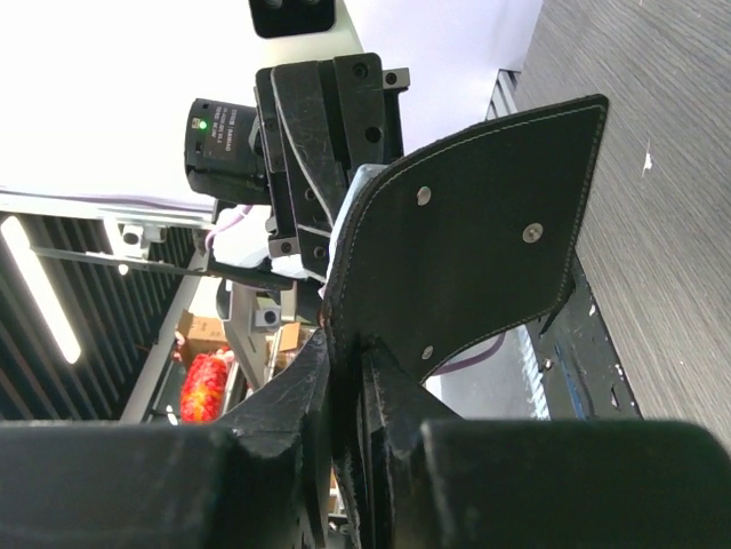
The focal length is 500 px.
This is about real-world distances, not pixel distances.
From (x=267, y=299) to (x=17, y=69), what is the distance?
1.828ft

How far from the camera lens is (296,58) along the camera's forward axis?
25.3cm

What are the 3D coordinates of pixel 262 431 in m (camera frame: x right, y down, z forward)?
(-0.015, 0.023, 0.073)

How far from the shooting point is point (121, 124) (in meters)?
0.75

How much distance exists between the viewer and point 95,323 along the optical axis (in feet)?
11.71

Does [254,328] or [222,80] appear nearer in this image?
[222,80]

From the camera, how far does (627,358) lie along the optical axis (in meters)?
0.32

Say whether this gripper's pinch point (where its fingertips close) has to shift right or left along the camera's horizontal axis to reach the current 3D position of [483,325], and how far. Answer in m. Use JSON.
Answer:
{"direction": "right", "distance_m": 0.049}

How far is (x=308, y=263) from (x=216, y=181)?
0.341ft

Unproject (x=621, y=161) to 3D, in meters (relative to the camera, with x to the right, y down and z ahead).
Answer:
(0.180, -0.079, 0.348)

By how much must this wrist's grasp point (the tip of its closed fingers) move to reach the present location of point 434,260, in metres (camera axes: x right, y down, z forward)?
(0.028, -0.024, 0.009)

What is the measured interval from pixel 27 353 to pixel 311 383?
3585 millimetres

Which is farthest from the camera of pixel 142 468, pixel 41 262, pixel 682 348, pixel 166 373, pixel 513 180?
pixel 166 373

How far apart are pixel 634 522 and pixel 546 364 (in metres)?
0.42

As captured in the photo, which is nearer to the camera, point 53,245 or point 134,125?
point 134,125

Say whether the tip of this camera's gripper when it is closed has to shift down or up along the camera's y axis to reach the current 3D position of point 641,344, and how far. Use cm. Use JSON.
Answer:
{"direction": "down", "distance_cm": 2.3}

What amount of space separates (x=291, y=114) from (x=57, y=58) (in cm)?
64.0

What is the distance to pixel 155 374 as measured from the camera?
3.84 m

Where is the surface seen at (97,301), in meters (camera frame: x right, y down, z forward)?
(-1.978, 0.198, 3.588)

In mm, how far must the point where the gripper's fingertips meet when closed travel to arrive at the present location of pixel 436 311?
37

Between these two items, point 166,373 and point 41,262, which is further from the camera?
point 166,373

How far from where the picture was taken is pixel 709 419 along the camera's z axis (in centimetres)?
24.1

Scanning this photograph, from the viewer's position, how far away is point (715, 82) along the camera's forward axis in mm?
264

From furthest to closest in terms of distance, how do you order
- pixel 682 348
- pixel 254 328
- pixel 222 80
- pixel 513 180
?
pixel 254 328, pixel 222 80, pixel 682 348, pixel 513 180

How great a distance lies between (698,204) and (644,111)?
0.304 feet

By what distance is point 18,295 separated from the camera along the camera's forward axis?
9.195 ft

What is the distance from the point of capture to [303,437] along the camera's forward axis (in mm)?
73
